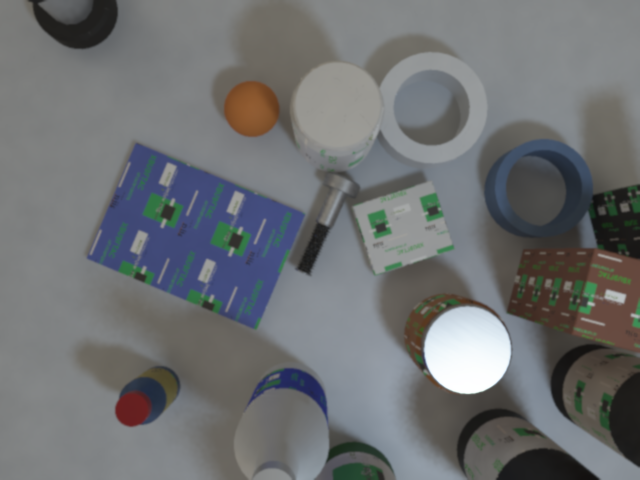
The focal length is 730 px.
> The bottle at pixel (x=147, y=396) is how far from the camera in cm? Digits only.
66.5
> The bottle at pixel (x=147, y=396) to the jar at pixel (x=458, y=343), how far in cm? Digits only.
28.6
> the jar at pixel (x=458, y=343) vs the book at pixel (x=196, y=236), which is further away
book
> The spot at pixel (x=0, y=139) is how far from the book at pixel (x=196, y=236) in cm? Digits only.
23.4
